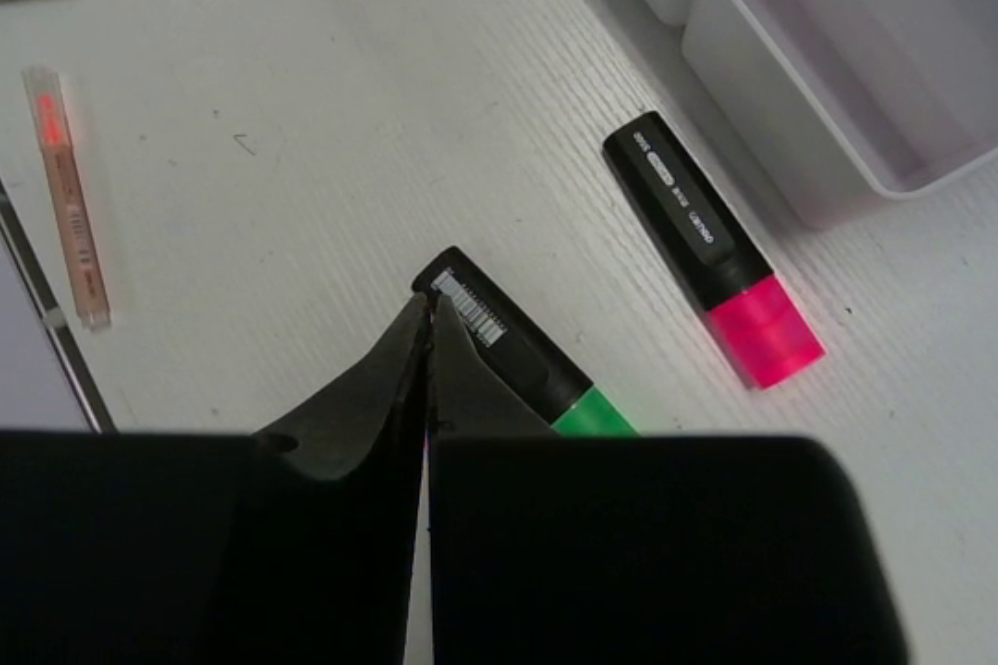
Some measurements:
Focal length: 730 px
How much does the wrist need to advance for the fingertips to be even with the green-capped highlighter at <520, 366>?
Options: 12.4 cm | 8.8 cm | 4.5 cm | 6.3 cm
4.5 cm
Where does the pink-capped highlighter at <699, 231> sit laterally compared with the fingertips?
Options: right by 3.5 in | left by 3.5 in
right by 3.5 in
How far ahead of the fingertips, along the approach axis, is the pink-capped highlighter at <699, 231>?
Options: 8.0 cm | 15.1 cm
8.0 cm
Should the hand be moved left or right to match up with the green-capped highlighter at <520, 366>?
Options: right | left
right
